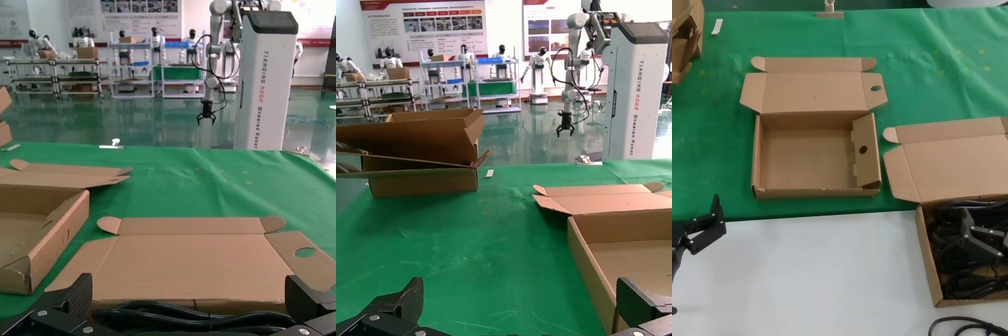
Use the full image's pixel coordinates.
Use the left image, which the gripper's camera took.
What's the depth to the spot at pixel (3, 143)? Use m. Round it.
0.87 m

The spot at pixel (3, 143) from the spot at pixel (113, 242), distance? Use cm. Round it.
65 cm

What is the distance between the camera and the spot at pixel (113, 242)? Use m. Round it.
0.42 m

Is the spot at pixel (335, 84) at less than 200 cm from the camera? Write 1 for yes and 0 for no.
0

